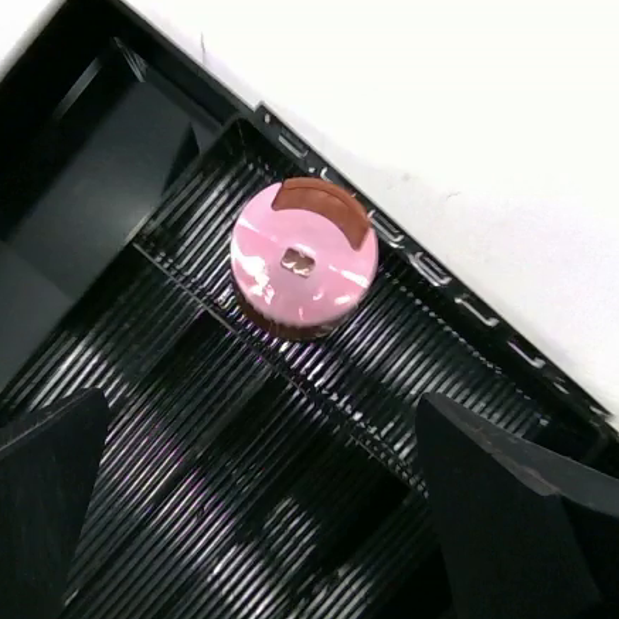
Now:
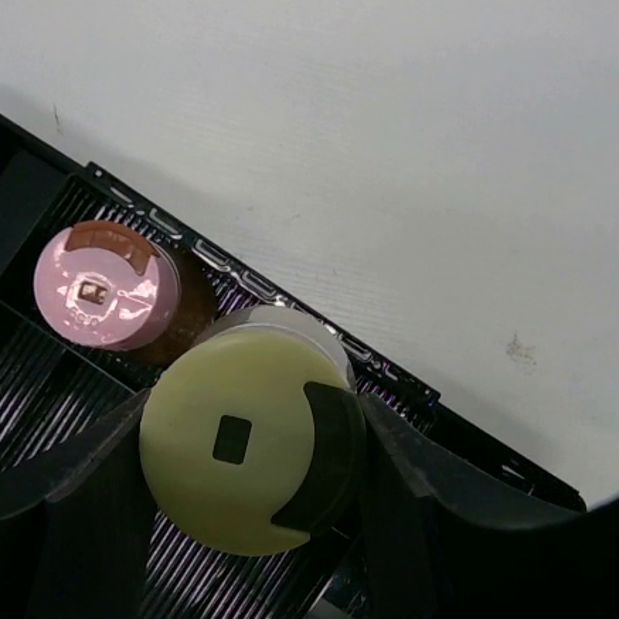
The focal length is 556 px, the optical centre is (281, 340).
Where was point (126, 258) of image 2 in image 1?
[341, 228]
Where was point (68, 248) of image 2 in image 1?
[275, 206]
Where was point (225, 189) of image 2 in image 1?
[381, 152]
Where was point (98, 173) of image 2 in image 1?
[267, 118]
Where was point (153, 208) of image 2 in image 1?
[324, 167]
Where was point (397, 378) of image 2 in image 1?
[566, 392]
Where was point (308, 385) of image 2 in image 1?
moved
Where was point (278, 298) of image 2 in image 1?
[451, 286]
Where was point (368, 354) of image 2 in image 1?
[539, 361]
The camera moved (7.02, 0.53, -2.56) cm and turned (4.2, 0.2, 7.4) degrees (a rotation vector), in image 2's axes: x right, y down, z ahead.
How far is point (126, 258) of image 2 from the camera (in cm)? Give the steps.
Same point in image 1: (341, 228)
Lens distortion: small
Without the rotation = (341, 228) rotated by (-4.2, -0.2, -7.4) degrees = (326, 263)
Parallax in x = 326 - 126 = 200 px
Pixels from centre = 326 - 281 = 45 px
Depth = (focal length * move right - pixels from centre * move ahead) / parallax = (556 * 7.02 - 45 * (-2.56)) / 200 = (3903.12 - (-115.2)) / 200 = 4018.32 / 200 = 20.1 cm
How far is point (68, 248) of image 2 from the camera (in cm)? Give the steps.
Same point in image 1: (275, 206)
Lens distortion: small
Without the rotation = (275, 206) rotated by (-4.2, -0.2, -7.4) degrees = (259, 250)
Parallax in x = 259 - 68 = 191 px
Pixels from centre = 259 - 281 = -22 px
Depth = (focal length * move right - pixels from centre * move ahead) / parallax = (556 * 7.02 - (-22) * (-2.56)) / 191 = (3903.12 - 56.32) / 191 = 3846.8 / 191 = 20.1 cm
